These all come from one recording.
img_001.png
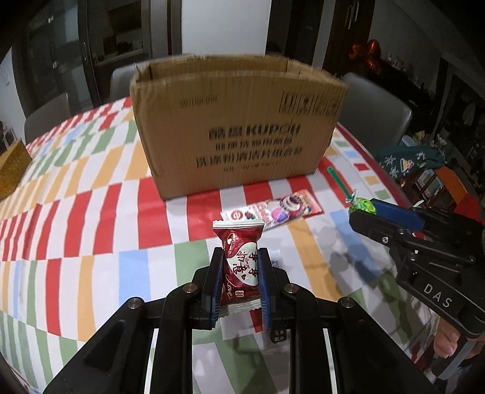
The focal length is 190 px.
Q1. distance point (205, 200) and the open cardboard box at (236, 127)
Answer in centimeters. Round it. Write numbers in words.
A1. Ten centimetres

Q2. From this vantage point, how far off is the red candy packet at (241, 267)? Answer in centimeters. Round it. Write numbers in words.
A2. Eleven centimetres

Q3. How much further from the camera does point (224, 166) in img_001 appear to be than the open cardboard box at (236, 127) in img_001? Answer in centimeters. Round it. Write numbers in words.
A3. Four centimetres

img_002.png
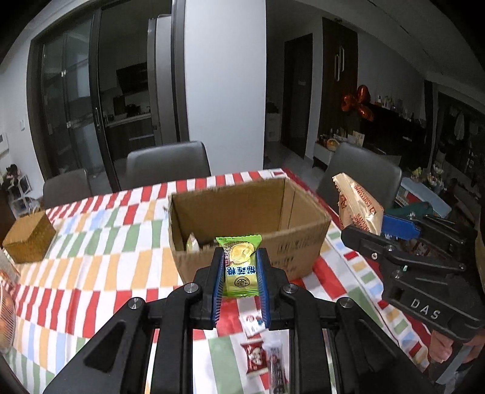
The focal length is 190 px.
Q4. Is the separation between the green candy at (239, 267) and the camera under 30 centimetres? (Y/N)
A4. Y

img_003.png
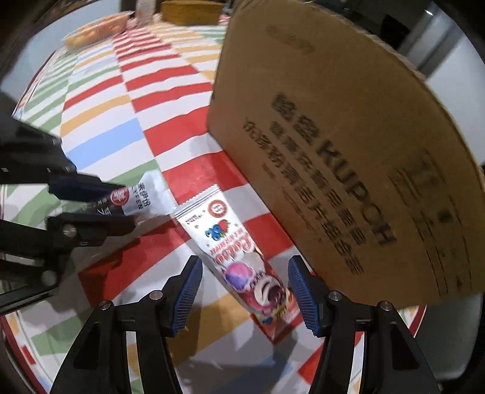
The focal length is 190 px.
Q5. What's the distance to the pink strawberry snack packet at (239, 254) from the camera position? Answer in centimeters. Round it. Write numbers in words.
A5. Fourteen centimetres

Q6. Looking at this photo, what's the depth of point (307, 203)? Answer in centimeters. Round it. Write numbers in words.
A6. Twelve centimetres

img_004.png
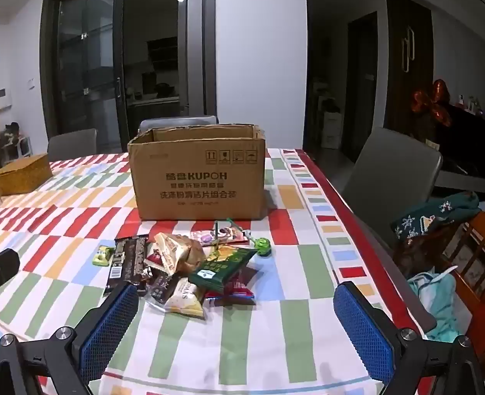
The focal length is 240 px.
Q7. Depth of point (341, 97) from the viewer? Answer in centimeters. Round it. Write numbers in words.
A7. Three hundred twenty-nine centimetres

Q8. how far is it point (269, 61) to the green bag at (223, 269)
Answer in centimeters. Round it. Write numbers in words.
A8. One hundred forty-seven centimetres

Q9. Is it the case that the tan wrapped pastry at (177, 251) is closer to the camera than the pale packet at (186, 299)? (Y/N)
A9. N

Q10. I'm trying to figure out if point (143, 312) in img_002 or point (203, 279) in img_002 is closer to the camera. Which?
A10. Point (143, 312) in img_002

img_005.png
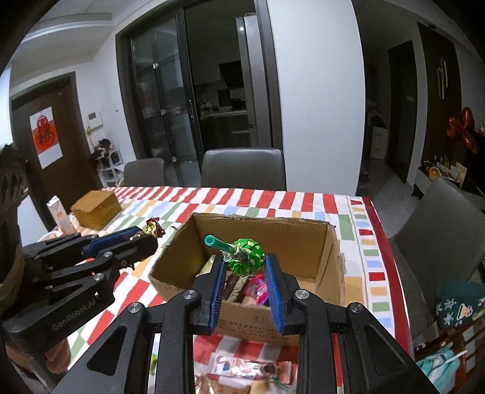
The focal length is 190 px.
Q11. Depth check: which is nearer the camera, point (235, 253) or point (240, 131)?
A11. Point (235, 253)

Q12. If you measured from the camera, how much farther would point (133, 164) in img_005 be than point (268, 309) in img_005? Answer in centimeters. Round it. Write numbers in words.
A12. Seventy-three centimetres

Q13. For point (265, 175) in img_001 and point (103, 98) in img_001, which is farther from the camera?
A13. Point (103, 98) in img_001

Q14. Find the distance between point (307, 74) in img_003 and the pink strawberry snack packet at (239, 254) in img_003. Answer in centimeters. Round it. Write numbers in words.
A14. Twelve centimetres

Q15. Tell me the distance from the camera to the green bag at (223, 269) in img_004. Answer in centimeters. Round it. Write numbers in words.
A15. Twenty-six centimetres

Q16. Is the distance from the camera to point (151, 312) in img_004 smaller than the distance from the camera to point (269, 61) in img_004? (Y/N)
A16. Y

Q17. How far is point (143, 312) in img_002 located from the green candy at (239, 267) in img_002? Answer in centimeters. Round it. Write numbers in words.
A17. Six centimetres

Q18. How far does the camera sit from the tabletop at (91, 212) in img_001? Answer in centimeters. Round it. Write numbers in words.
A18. Twenty-one centimetres

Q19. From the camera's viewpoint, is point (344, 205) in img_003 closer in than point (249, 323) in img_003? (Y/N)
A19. Y

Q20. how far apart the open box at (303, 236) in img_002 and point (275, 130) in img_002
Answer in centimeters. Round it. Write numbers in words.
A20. Three hundred fifty-four centimetres

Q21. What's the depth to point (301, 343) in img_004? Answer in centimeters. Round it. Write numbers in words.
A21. Twenty-two centimetres

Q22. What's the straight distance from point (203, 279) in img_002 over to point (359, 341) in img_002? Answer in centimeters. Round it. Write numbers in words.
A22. Seven centimetres

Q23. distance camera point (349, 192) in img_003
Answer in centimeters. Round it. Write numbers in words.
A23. Nine centimetres

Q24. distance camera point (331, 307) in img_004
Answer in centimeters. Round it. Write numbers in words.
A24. Twenty-six centimetres

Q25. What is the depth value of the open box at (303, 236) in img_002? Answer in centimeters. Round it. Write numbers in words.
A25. Twenty-five centimetres

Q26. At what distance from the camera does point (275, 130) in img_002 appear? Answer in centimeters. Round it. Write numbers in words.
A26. Three hundred thirty-eight centimetres

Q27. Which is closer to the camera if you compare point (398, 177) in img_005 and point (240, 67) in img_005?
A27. Point (398, 177) in img_005

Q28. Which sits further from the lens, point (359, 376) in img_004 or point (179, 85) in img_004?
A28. Point (179, 85) in img_004

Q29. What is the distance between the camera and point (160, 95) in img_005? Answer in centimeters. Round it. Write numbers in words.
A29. One hundred forty centimetres

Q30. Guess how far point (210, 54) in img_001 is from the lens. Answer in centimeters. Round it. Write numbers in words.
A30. Ninety-five centimetres

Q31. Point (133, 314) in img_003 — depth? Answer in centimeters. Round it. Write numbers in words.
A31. Six centimetres

